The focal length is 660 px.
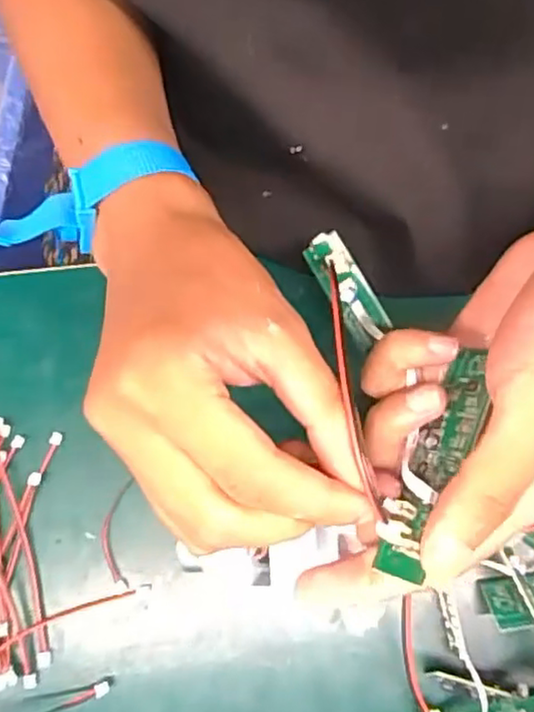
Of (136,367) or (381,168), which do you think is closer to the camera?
(136,367)

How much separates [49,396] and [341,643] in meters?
0.175

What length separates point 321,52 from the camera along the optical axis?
0.899 feet

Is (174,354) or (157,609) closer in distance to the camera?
(174,354)

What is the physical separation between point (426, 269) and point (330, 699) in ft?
0.631

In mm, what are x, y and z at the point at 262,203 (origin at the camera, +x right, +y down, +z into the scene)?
(-2, -79, 334)

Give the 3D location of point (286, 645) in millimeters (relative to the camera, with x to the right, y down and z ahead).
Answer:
(10, 126, 305)

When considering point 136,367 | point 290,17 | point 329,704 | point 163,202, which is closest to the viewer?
point 136,367

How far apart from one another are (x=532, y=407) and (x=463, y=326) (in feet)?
0.212

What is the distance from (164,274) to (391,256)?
0.126 meters

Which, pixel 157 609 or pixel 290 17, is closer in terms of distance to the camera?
pixel 290 17

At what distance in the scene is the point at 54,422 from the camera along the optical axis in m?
0.325

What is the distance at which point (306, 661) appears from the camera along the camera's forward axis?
30.3 cm

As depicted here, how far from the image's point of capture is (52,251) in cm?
50.6

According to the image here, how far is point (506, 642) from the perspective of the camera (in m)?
0.317

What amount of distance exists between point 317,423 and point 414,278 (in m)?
0.114

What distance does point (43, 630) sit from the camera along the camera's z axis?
1.019 feet

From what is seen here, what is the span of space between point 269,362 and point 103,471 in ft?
0.466

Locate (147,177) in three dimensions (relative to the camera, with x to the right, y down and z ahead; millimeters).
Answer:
(-45, -69, 251)

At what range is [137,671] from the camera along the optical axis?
30.8cm

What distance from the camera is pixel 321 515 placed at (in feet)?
0.662

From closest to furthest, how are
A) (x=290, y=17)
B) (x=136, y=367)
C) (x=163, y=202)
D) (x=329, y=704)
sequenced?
1. (x=136, y=367)
2. (x=163, y=202)
3. (x=290, y=17)
4. (x=329, y=704)

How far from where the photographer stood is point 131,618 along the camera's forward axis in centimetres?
31.1
